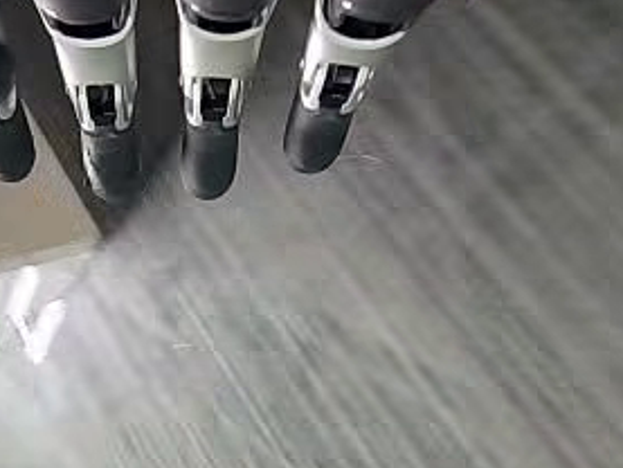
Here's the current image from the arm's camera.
1. Does the spot at (558, 115) lie beyond 0.5 metres of the camera? Return a boolean.
true
2. What distance is the spot at (228, 77) from the camera at, in metres?
I'd say 0.175 metres.
3. depth from camera for the spot at (349, 185)
Give it in metres.
Somewhere near 0.929 metres.
4. Distance of the spot at (324, 61) from the lens, in metres?
The depth is 0.167 metres.
5. What distance is the spot at (552, 88) from the camera at, in metres?
Estimated at 0.747 metres.
6. Straight-line distance, the spot at (349, 185) to the spot at (558, 115), in metres?
Looks like 0.258 metres.
7. Under 0.1 metres from the camera, the spot at (111, 106)? Return a boolean.
false
